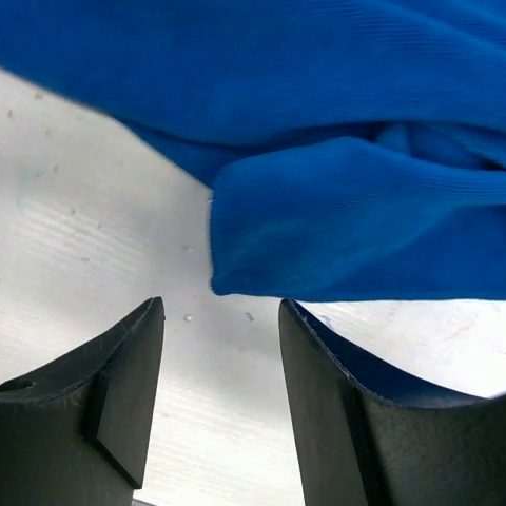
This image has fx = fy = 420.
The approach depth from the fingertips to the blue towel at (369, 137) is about two inches.
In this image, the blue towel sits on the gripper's right.
